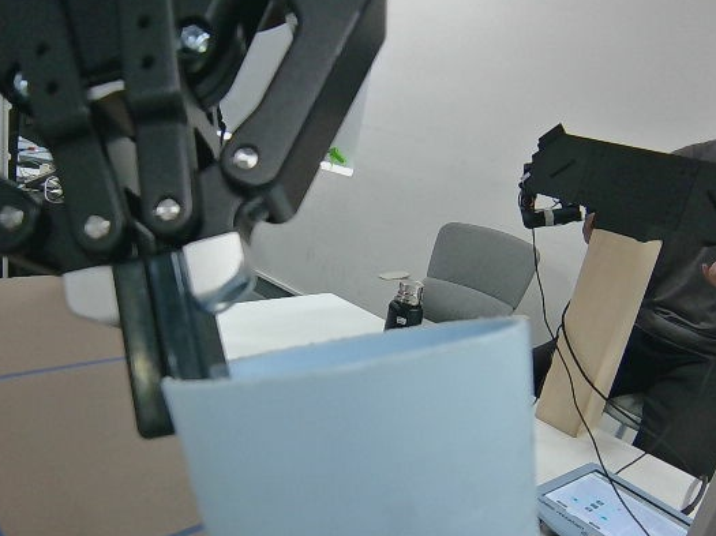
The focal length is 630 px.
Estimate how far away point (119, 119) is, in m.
0.178
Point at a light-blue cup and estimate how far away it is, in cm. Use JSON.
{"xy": [362, 467], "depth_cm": 12.5}
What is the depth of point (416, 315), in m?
1.230
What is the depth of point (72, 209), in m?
0.172
